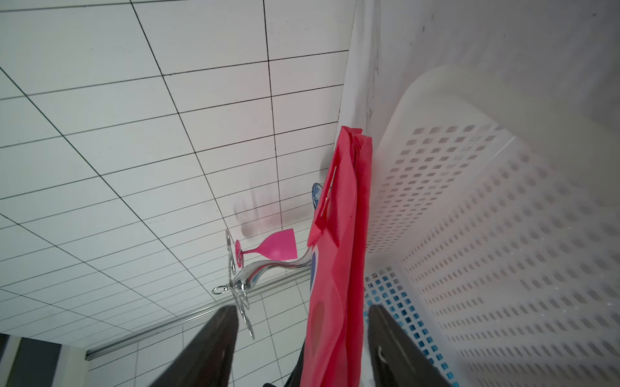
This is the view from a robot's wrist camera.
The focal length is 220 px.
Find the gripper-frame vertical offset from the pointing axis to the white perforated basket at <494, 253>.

Down by 64 mm.

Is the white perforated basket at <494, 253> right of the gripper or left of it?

Right.

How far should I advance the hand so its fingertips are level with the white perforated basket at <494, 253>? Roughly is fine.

114 mm.

